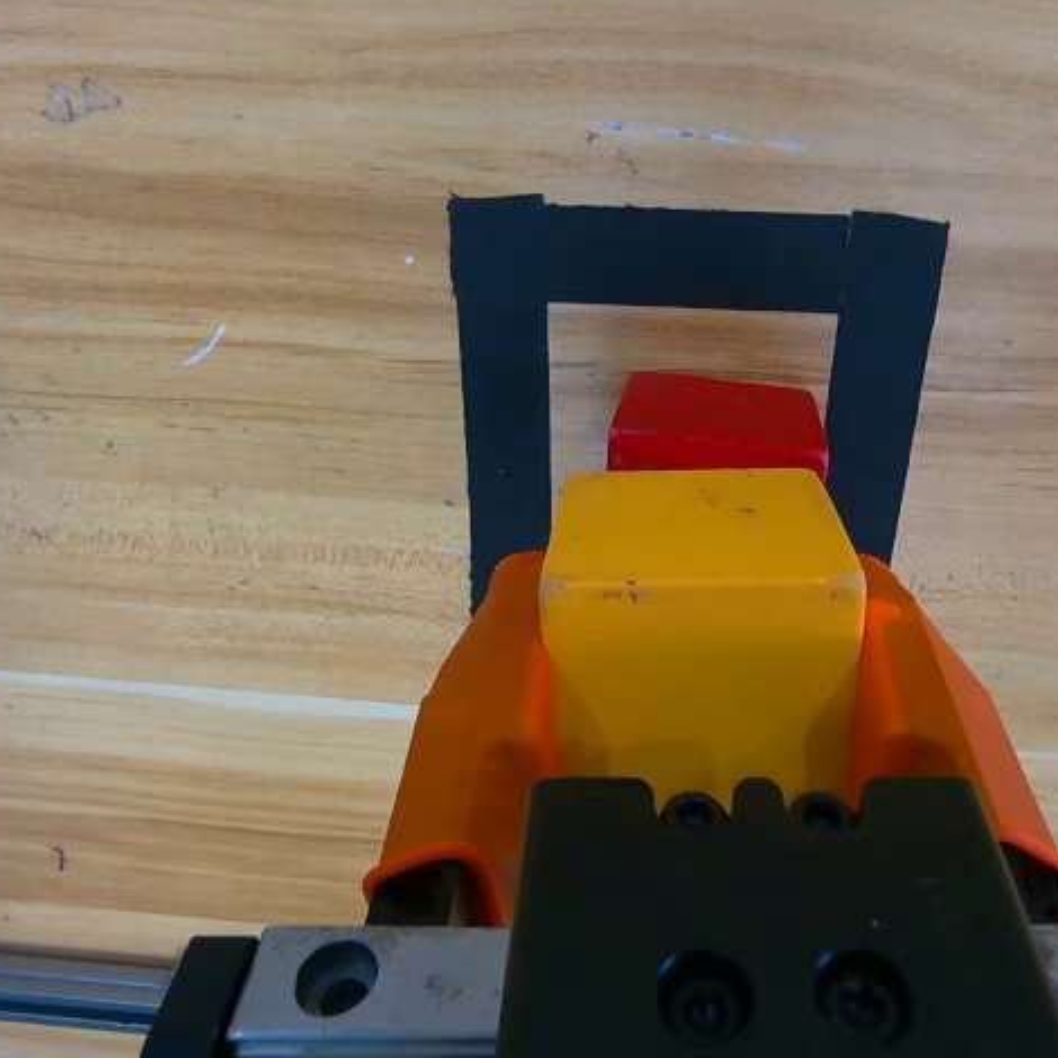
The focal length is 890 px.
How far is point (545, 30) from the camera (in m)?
0.167
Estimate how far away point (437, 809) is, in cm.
9.6
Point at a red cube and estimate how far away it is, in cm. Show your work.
Pixel: (674, 422)
Endpoints: (614, 419), (823, 430)
Size in pixels = √((823 − 614)² + (430 − 419)²) = 209 px
Real size ≈ 4.1 cm
Depth = focal length × real size / size in pixels = 890 × 4.1 / 209 = 17.5 cm
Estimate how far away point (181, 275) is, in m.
0.193
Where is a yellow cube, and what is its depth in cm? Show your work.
Pixel: (705, 590)
Endpoints: (543, 640), (861, 634)
Size in pixels = √((861 − 543)² + (640 − 634)²) = 318 px
Real size ≈ 4.3 cm
Depth = focal length × real size / size in pixels = 890 × 4.3 / 318 = 12.0 cm
